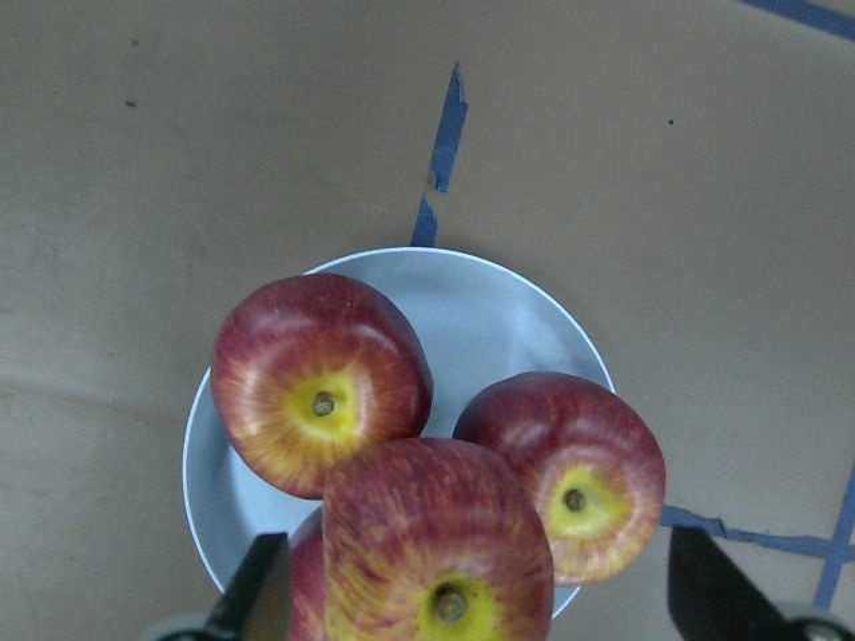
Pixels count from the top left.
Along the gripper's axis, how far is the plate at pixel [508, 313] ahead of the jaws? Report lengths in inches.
4.4 inches
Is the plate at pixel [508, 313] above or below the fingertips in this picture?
above
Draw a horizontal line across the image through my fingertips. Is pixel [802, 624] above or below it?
below
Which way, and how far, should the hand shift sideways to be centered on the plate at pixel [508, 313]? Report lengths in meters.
0.020 meters to the right
